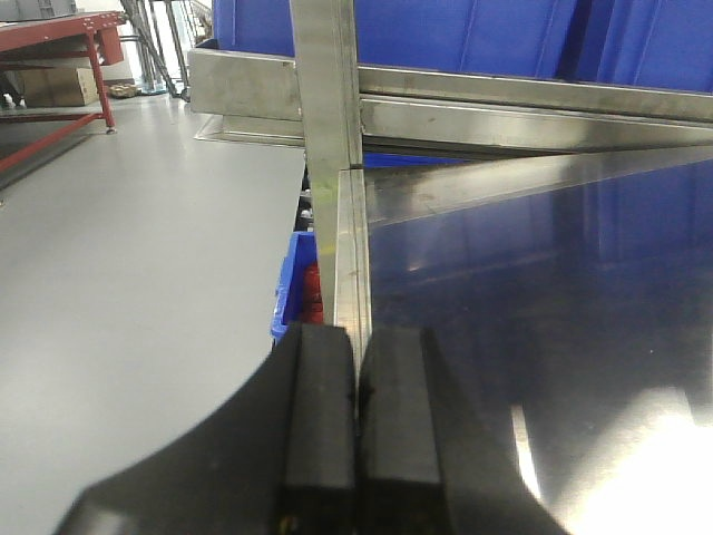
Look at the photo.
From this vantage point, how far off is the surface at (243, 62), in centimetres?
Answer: It's 61.8 centimetres away.
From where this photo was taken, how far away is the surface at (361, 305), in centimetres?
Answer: I'd say 38.4 centimetres.
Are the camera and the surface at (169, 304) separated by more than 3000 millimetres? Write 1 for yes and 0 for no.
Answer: 0
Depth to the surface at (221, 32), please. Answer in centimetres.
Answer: About 68.1 centimetres.
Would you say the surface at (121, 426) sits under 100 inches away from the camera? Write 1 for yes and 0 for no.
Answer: 1
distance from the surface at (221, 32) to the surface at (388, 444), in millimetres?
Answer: ~686 millimetres
